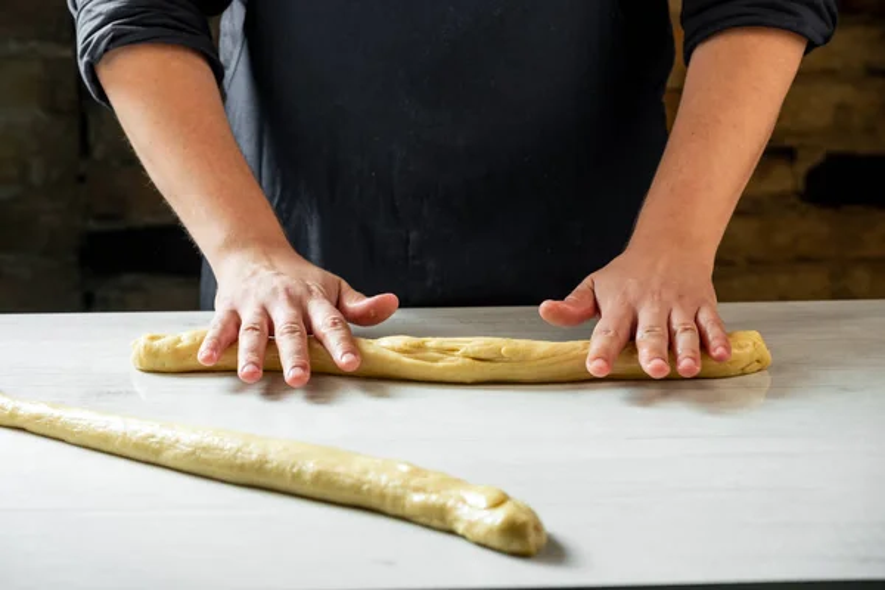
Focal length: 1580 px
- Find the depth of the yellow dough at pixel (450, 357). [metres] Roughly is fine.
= 1.3
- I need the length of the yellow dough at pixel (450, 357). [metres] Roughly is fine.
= 0.5
